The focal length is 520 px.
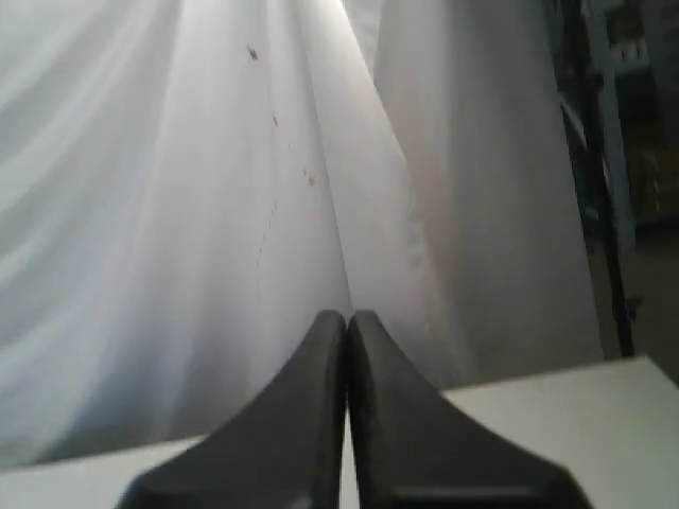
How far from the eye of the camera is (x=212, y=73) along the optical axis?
0.797 meters

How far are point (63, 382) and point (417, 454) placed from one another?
0.999 metres

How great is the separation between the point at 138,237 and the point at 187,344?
7.82 inches

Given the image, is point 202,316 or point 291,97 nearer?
point 291,97

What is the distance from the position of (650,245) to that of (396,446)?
309.2 centimetres

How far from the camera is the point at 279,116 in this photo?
0.793 metres

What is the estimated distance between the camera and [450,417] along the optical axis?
7.3cm

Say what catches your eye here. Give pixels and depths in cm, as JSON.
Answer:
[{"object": "white draped curtain", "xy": [213, 212], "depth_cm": 84.2}]

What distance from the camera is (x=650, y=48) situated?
2.662m

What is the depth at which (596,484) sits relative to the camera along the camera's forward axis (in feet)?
1.772

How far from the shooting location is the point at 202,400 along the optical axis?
0.914m

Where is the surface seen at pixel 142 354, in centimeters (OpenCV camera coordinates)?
(-33.3, 21.3, 89.7)

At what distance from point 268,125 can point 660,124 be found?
2.701 metres

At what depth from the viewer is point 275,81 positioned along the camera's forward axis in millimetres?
781

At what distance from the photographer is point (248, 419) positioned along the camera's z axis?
73 mm

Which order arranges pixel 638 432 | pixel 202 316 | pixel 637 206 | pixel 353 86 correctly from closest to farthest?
pixel 638 432 → pixel 353 86 → pixel 202 316 → pixel 637 206

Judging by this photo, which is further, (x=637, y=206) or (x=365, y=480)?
(x=637, y=206)

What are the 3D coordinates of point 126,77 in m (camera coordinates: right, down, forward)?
(-0.319, -0.229, 0.797)
